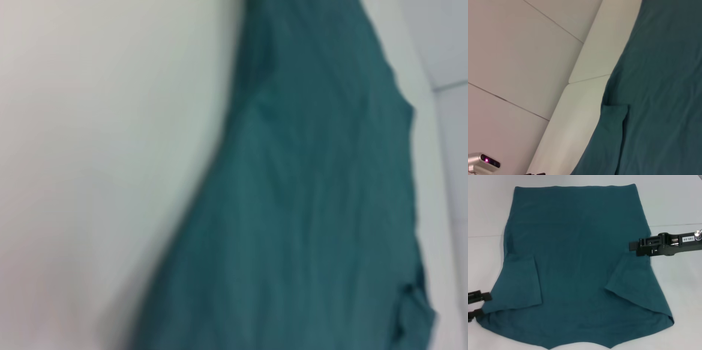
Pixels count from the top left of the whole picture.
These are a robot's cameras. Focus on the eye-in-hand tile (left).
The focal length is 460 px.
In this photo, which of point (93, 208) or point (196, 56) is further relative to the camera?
point (196, 56)

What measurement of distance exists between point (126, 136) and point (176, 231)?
5.6cm

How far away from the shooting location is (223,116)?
0.31 m

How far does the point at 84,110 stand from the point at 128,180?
4.0 cm

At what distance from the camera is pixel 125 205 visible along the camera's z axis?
222mm

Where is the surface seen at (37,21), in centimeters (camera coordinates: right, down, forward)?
(-8.5, -6.7, 20.1)

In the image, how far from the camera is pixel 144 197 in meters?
0.23

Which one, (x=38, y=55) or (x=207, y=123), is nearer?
(x=38, y=55)

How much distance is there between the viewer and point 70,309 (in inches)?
7.16

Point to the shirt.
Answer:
(311, 207)

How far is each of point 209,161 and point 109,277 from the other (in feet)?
0.35

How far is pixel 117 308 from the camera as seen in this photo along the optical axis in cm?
20.2

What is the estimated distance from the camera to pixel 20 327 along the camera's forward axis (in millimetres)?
163

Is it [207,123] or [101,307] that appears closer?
[101,307]

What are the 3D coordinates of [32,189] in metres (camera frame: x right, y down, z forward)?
(-0.079, 0.006, 0.180)

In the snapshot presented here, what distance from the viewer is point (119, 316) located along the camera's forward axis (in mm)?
202

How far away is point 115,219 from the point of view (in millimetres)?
214

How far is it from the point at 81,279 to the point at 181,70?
149 mm
